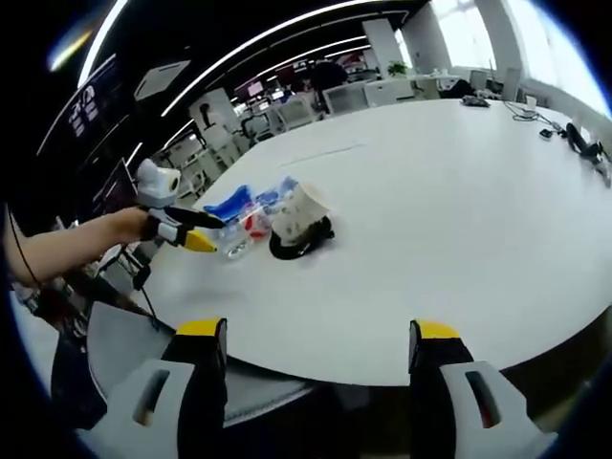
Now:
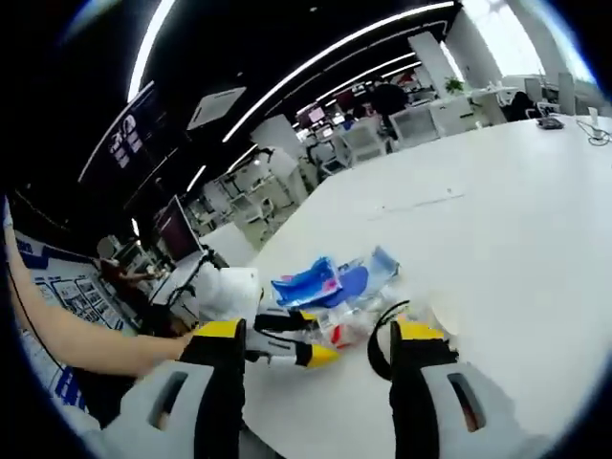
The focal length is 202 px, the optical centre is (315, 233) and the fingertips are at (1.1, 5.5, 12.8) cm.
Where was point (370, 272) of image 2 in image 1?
[279, 193]
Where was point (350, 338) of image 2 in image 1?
[259, 232]
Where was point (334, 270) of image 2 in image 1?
[252, 196]
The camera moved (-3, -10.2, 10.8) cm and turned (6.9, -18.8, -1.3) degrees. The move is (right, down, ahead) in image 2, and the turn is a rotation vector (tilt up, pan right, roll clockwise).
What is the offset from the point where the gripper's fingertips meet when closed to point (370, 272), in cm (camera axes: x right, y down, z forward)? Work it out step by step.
In image 1: (279, 193)
Lens distortion: small
Corrected for the turn = (279, 193) rotated by (-6.9, 18.8, 1.3) degrees = (347, 218)
Shift in y = 218 - 272 = -54 px
Pixels from centre = 218 - 233 = -15 px
Depth = (focal length · move down - pixels from centre · move ahead) / shift = (202 · (-10.2) - (-15) · 10.8) / (-54) = (-2060.4 - (-162)) / (-54) = -1898.4 / (-54) = 35.2 cm
Right of the camera ≈ 10.0 cm
Down from the camera ≈ 7.0 cm
Offset = (right, down, depth) - fingertips = (10.0, 7.0, 35.2) - (1.1, 5.5, 12.8) = (8.9, 1.5, 22.4) cm
Between the fingers? no
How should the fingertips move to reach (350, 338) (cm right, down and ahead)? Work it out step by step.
In image 1: (259, 232)
Lens distortion: too large to triangulate
Depth by eye ≈ 25.0 cm
Right of the camera ≈ 4.9 cm
Down from the camera ≈ 14.7 cm
Offset = (right, down, depth) - fingertips = (4.9, 14.7, 25.0) - (1.1, 5.5, 12.8) = (3.8, 9.2, 12.2) cm
Between the fingers? no
